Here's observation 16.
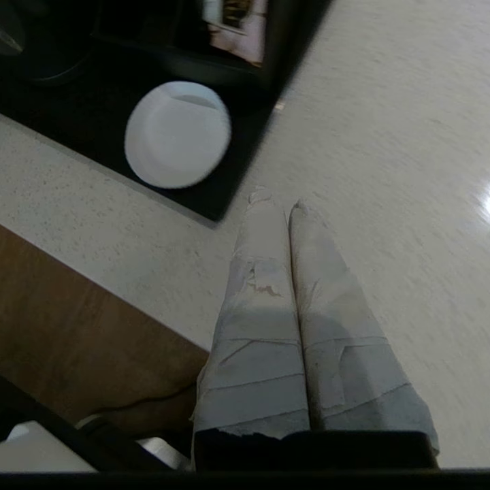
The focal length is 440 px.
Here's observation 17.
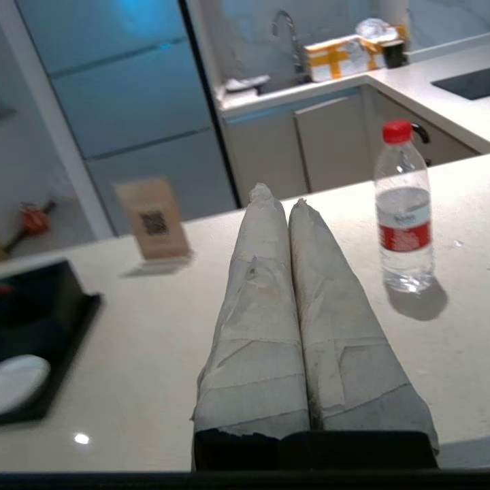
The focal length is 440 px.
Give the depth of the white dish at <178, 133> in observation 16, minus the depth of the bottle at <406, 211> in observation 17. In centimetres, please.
-9.7

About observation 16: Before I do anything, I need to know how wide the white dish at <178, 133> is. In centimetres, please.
10.2

